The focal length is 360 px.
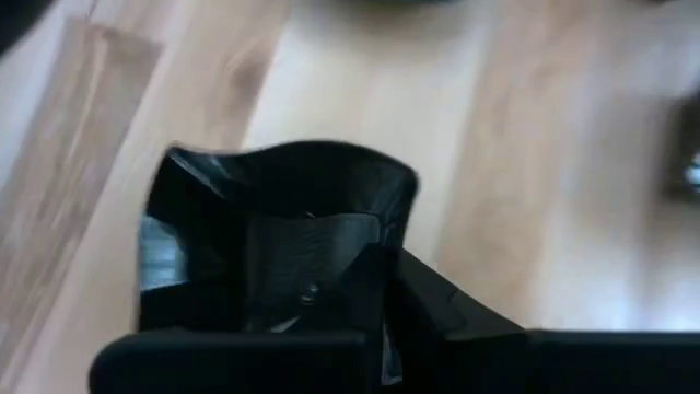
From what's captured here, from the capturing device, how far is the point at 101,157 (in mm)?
135

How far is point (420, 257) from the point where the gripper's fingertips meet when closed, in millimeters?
39

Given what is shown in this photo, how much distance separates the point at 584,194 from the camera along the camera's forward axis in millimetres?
159

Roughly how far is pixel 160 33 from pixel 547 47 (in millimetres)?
176

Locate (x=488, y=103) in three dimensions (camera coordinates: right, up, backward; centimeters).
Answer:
(6.2, 4.4, -16.0)

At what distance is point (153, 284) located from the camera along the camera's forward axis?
0.398ft

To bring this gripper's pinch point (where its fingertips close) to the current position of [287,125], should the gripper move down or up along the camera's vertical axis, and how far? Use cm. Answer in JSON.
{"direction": "up", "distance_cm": 5.0}

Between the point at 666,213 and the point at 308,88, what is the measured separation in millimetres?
173

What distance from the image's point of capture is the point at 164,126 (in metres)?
0.14

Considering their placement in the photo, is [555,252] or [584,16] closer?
[555,252]

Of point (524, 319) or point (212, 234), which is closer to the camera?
point (212, 234)

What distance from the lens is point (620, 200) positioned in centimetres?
16.0

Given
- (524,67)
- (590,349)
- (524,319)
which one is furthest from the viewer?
(524,67)

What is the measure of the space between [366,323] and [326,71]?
0.12m

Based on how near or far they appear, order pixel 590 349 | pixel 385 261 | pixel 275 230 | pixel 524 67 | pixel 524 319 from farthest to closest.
pixel 524 67 → pixel 524 319 → pixel 275 230 → pixel 385 261 → pixel 590 349

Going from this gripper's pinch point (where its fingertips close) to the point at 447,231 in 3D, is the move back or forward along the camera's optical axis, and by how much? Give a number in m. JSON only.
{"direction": "forward", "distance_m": 0.038}

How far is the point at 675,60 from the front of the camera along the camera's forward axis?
17.8 centimetres

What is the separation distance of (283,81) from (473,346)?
132 mm

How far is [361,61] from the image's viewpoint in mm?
156

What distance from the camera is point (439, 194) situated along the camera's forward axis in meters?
0.15

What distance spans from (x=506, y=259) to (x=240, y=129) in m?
0.12

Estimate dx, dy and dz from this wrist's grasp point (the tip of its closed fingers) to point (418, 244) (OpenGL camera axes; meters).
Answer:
(0.017, 0.001, -0.036)

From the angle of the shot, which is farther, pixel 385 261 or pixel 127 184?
pixel 127 184

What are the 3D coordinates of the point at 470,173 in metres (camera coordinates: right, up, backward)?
(0.051, 0.012, -0.153)

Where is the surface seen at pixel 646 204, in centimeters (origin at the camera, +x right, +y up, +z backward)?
(13.6, -0.2, -16.2)

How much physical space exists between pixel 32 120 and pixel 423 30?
0.17m

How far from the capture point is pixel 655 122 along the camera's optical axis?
17.0 centimetres
